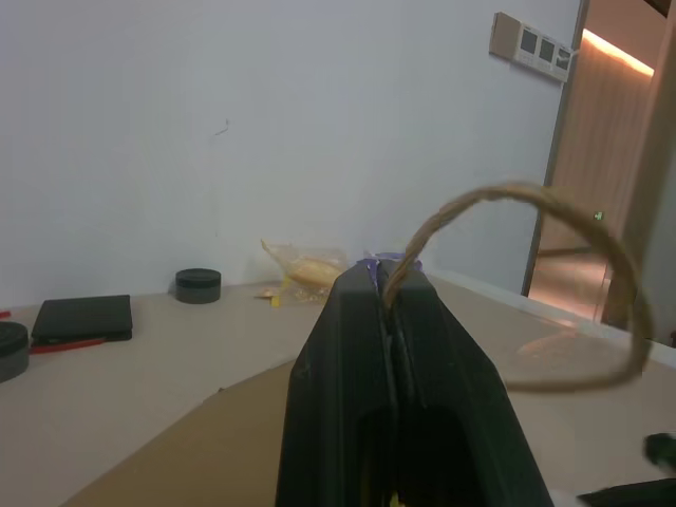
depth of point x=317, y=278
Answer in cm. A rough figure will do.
Around 65 cm.
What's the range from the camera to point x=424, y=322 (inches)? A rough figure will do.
Around 3 in.
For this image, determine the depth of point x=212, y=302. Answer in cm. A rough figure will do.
62 cm or so.
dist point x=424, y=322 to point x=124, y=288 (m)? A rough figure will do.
About 0.63 m, straight-line.
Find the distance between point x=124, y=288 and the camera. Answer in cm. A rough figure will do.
61 cm.
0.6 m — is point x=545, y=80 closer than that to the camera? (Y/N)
N
